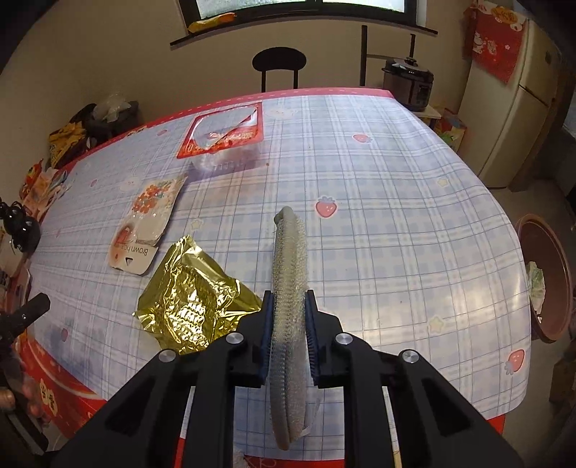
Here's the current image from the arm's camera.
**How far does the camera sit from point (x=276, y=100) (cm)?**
42.5 cm.

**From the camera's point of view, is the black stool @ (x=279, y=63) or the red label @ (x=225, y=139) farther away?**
The black stool.

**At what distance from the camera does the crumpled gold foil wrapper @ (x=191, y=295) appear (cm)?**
19.7 cm.

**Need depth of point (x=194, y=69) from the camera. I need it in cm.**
88.7 cm.

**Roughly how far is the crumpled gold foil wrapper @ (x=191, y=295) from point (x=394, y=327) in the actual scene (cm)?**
19.7 cm.

